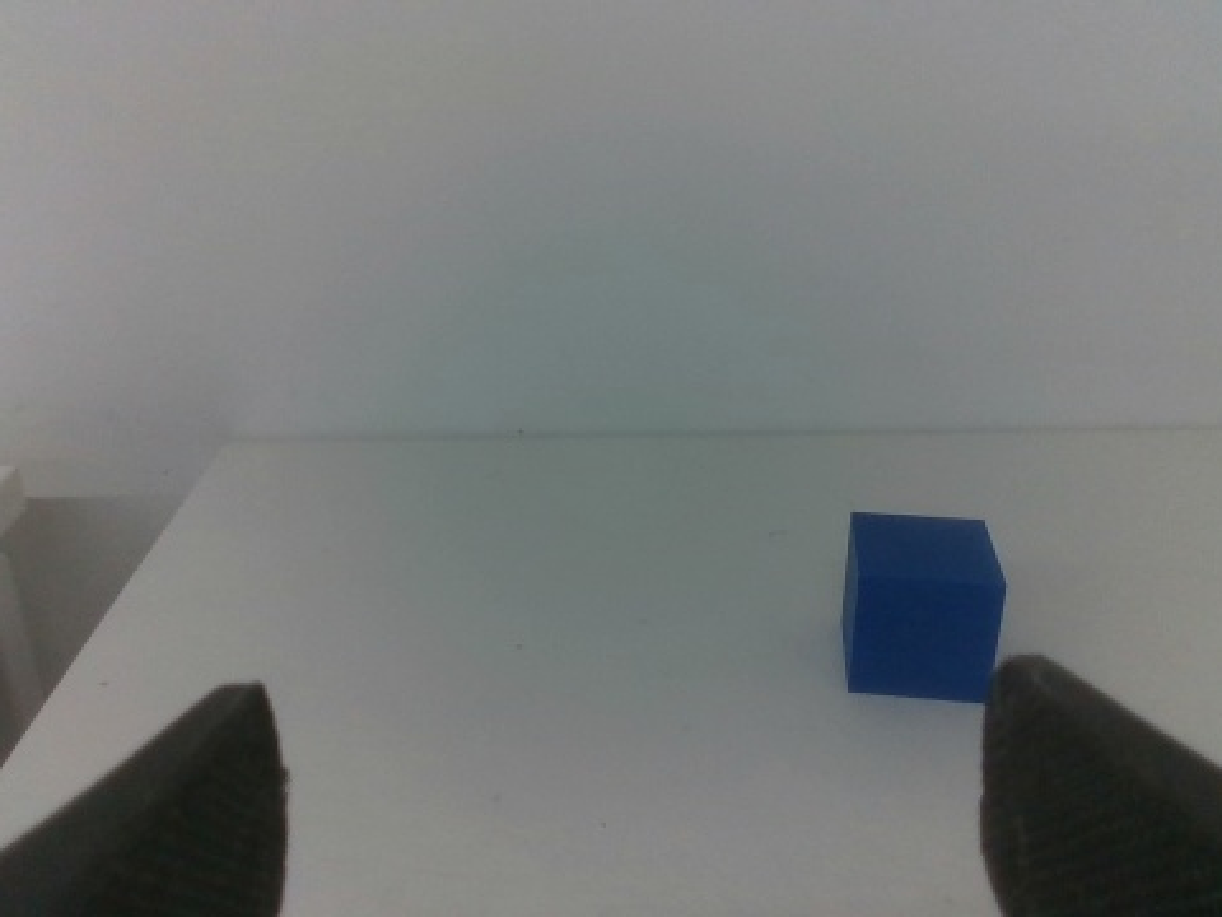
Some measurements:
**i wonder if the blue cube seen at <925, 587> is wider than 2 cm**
Yes

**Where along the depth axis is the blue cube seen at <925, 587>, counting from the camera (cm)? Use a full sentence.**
The blue cube seen at <925, 587> sits 40.6 cm from the camera.

